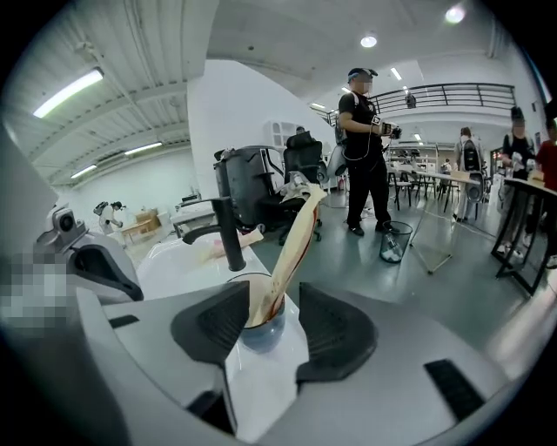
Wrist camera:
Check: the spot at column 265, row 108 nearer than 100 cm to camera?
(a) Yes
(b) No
b
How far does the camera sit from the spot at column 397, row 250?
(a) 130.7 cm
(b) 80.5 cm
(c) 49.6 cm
b
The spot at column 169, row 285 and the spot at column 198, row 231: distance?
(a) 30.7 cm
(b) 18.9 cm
b
